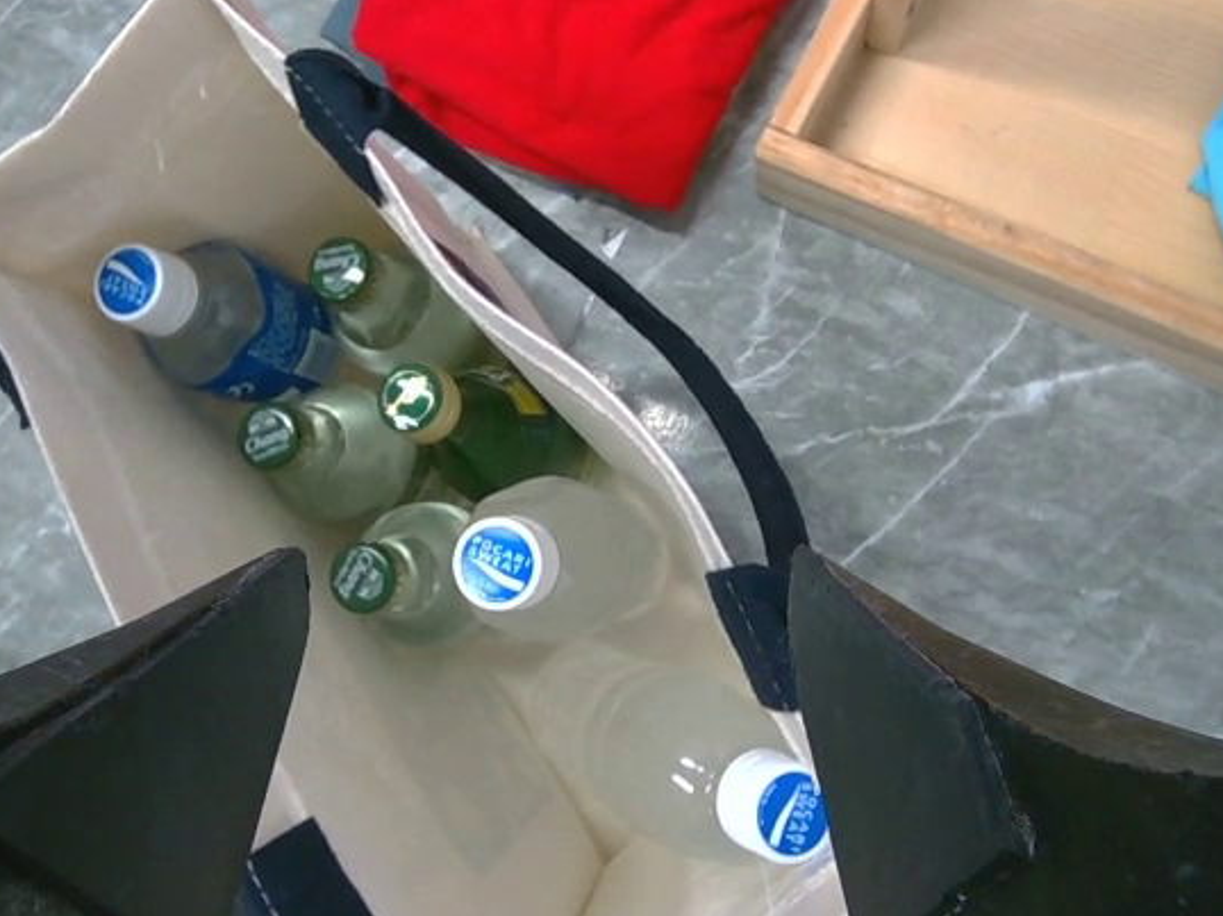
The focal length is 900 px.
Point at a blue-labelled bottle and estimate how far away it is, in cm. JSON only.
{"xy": [226, 323], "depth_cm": 35.1}
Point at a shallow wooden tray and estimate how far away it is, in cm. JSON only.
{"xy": [1014, 148], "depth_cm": 45.6}
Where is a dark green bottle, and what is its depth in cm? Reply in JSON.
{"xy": [489, 426], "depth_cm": 36.6}
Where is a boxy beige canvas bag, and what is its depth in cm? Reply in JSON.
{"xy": [508, 903], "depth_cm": 33.0}
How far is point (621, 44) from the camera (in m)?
0.461
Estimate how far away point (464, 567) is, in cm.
28.5
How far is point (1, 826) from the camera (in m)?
0.071
